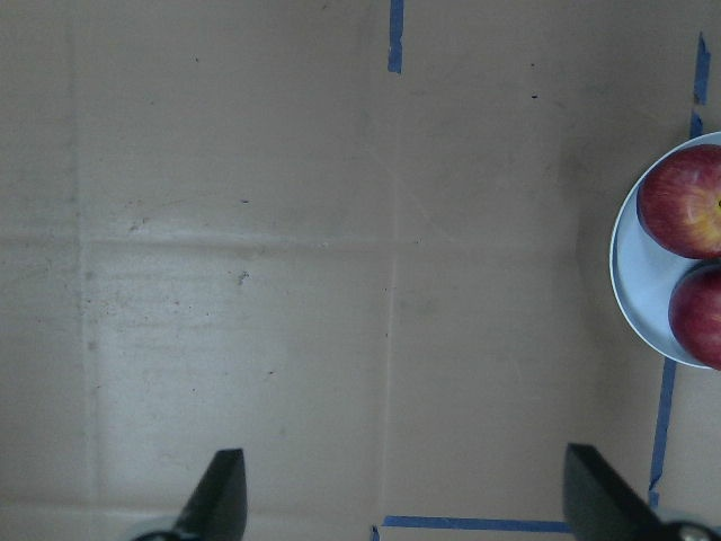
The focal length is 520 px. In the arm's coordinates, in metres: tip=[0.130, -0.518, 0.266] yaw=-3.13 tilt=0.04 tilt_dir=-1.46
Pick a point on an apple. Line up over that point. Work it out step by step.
Apple: at (679, 192)
Where the gripper would land: (381, 320)
Error right in the image ~ 0.199 m
Error up in the image ~ 0.094 m
Image right, in the arm's axes = (cos(yaw), sin(yaw)) = (cos(-3.13), sin(-3.13)) = (-1.000, -0.012)
Image up, in the arm's axes = (-sin(yaw), cos(yaw)) = (0.012, -1.000)
Move = error right * image right + error up * image up = 0.199 * (-1.000, -0.012) + 0.094 * (0.012, -1.000) = (-0.198, -0.096) m
Goal = tip + move = (0.130, -0.518) + (-0.198, -0.096) = (-0.068, -0.614) m
Distance to move = sqrt((-0.198)**2 + (-0.096)**2) = 0.220 m
Lined up to begin with (within 0.02 m)? 0.220 >= 0.02, so no
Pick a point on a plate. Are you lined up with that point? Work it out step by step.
Plate: at (647, 271)
Where the gripper would land: (381, 320)
Error right in the image ~ 0.210 m
Error up in the image ~ 0.037 m
Image right, in the arm's axes = (cos(yaw), sin(yaw)) = (cos(-3.13), sin(-3.13)) = (-1.000, -0.012)
Image up, in the arm's axes = (-sin(yaw), cos(yaw)) = (0.012, -1.000)
Move = error right * image right + error up * image up = 0.210 * (-1.000, -0.012) + 0.037 * (0.012, -1.000) = (-0.210, -0.040) m
Goal = tip + move = (0.130, -0.518) + (-0.210, -0.040) = (-0.080, -0.558) m
Distance to move = sqrt((-0.210)**2 + (-0.040)**2) = 0.214 m
Lined up (within 0.02 m)? 0.214 >= 0.02, so no
